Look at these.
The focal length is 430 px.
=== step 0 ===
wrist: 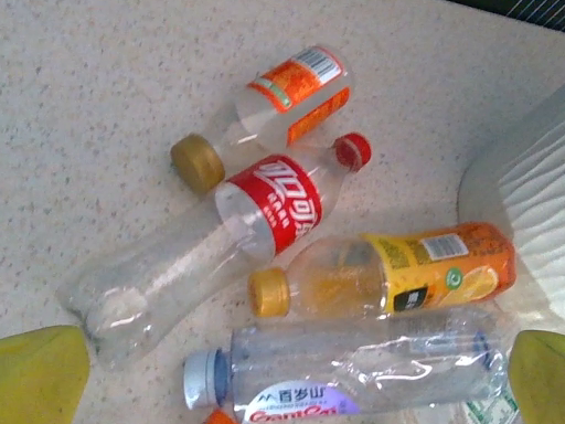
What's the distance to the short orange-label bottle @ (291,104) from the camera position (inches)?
12.4 in
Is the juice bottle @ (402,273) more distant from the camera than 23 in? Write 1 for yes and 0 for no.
0
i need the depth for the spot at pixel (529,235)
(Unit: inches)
12.7 in
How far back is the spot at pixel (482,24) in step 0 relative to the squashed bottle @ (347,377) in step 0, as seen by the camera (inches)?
12.4 in
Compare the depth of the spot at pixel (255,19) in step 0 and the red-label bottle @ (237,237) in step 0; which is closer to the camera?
the red-label bottle @ (237,237) in step 0
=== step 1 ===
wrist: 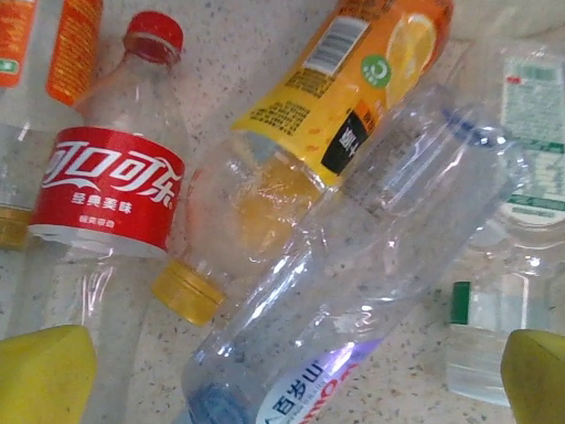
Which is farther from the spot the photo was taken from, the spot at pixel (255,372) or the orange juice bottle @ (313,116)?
the orange juice bottle @ (313,116)
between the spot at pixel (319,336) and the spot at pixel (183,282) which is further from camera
the spot at pixel (183,282)
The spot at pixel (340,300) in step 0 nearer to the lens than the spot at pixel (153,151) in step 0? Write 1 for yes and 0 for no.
1
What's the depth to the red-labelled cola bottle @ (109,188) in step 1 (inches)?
7.1 in
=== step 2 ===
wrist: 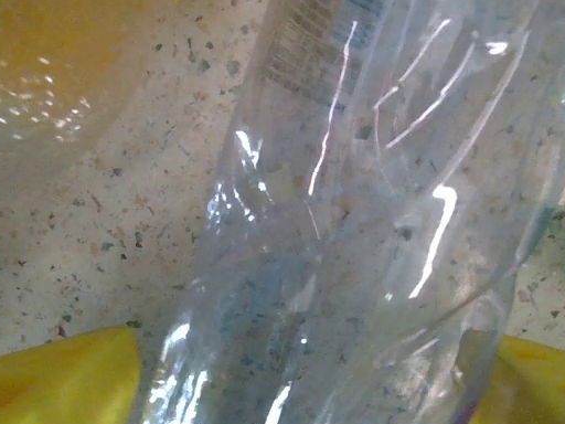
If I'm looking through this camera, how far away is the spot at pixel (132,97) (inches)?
4.0 in
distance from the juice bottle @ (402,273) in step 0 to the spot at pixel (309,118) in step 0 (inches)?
5.3 in
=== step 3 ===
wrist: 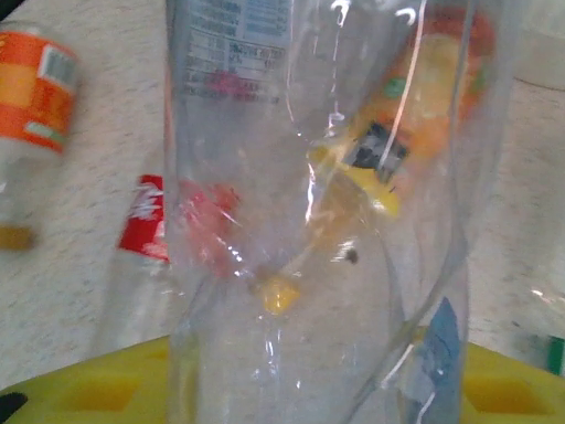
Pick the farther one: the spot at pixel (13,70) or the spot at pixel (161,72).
the spot at pixel (161,72)
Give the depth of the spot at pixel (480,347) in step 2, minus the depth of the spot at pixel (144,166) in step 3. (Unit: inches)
-9.2 in
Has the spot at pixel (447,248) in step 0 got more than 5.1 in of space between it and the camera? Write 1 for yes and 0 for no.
1
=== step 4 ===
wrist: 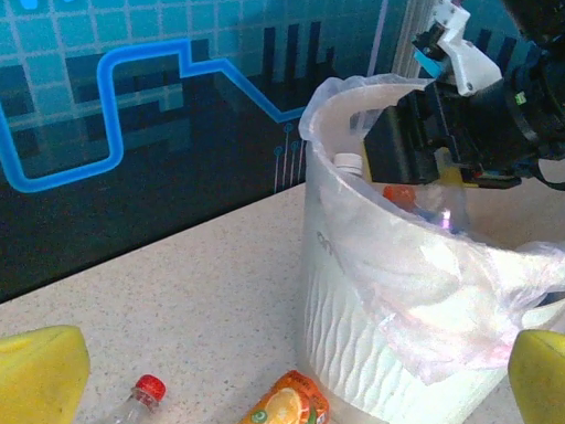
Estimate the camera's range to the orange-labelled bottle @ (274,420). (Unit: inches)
16.0 in
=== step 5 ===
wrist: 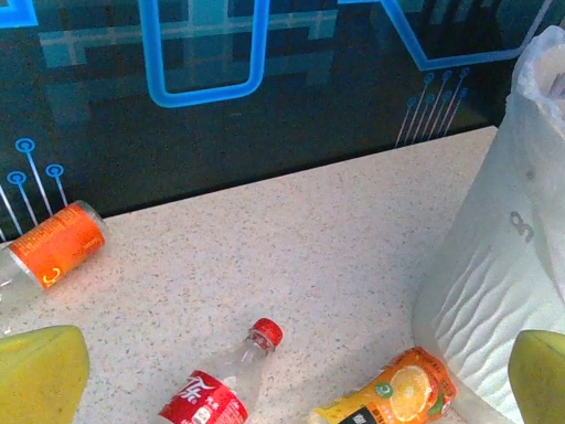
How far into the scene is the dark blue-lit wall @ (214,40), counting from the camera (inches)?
17.4 in
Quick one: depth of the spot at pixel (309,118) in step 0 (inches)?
13.0 in
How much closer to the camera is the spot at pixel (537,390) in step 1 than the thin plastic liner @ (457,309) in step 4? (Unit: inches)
7.3 in
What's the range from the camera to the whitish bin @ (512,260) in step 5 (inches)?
11.8 in
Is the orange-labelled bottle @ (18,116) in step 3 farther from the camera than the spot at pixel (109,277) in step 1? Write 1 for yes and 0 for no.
1
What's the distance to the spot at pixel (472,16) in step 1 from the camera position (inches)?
9.6 in
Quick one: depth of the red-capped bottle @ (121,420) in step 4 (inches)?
16.0 in
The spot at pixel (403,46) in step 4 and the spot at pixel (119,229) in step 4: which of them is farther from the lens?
the spot at pixel (403,46) in step 4
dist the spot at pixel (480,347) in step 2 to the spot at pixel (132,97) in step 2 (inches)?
3.7 in
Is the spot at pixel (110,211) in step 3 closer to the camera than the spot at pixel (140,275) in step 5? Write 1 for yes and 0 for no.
1
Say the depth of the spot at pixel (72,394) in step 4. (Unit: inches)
3.6 in
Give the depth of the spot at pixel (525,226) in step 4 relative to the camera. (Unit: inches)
17.5 in
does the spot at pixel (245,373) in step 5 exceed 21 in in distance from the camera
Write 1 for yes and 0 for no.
0
